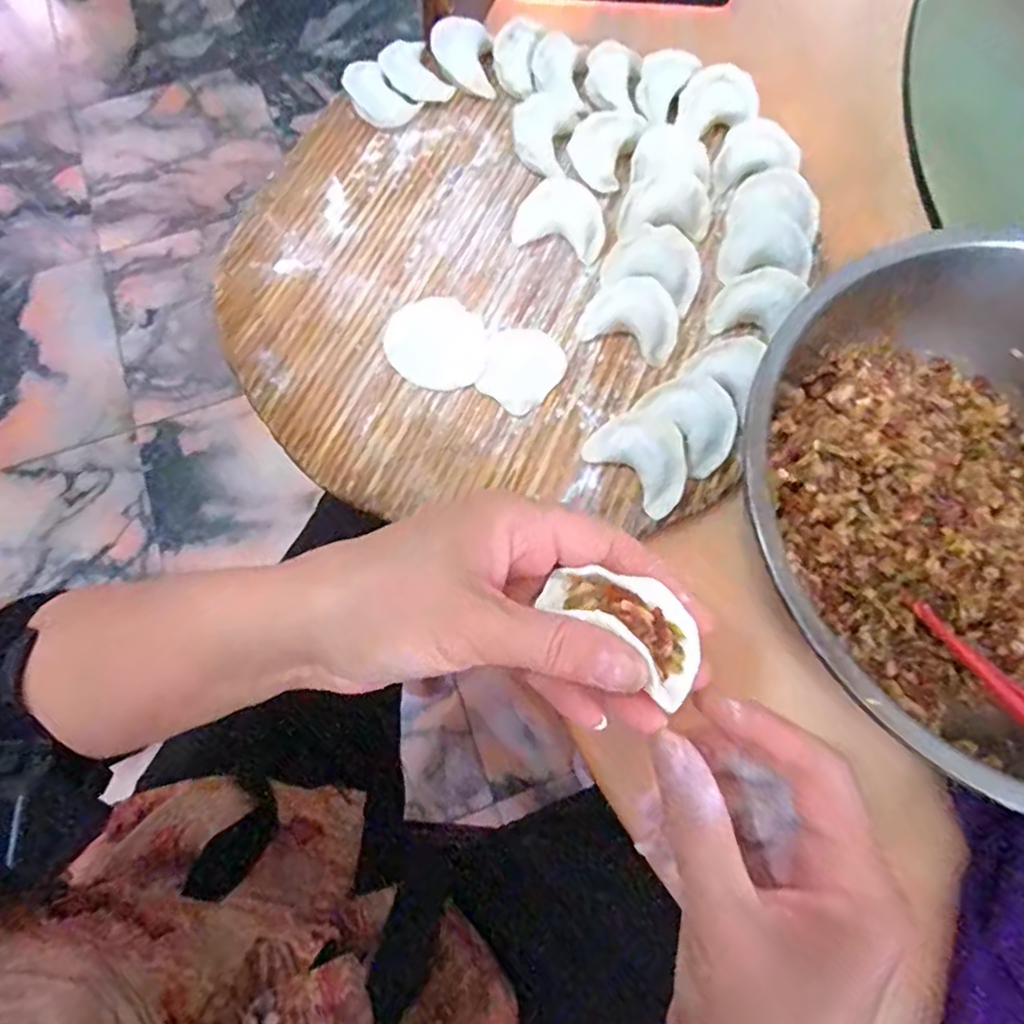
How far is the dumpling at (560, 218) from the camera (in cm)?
39.7
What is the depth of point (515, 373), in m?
0.37
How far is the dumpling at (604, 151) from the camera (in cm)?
41.3
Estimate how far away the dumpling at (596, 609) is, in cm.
23.4
